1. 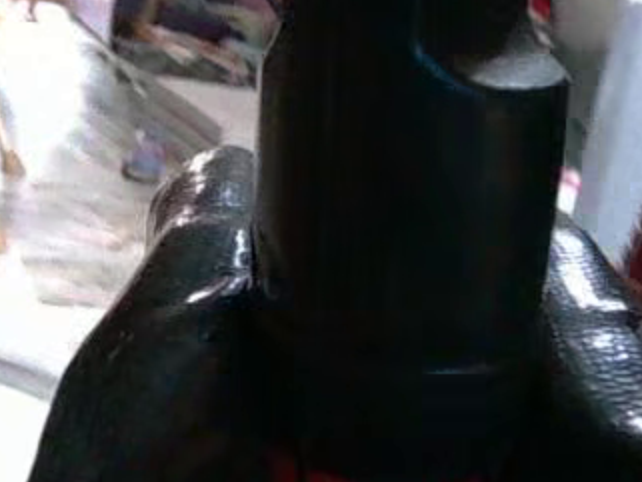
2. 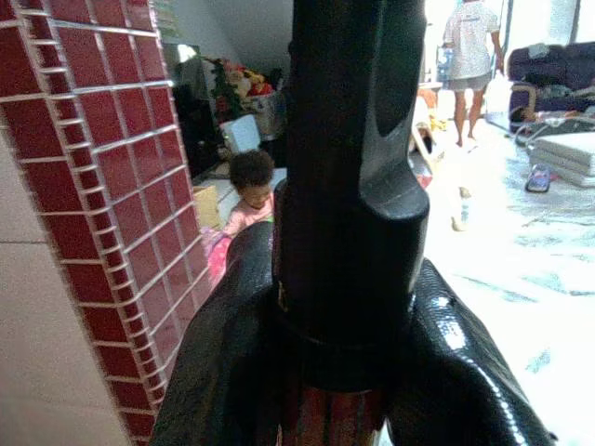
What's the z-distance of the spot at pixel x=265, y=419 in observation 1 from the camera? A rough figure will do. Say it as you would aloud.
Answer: Sixty-four millimetres
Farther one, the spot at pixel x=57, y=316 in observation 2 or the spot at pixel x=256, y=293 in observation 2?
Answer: The spot at pixel x=57, y=316 in observation 2
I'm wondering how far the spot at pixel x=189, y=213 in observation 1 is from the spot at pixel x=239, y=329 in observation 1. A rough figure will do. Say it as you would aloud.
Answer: Sixteen millimetres
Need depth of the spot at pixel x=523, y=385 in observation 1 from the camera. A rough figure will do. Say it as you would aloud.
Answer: Sixty-two millimetres
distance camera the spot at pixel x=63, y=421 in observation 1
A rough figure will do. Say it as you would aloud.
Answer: Sixty millimetres
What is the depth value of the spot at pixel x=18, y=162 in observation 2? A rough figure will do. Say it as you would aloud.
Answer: Three hundred thirty-nine millimetres
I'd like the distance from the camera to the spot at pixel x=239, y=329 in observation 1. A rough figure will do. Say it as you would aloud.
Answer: Sixty-three millimetres
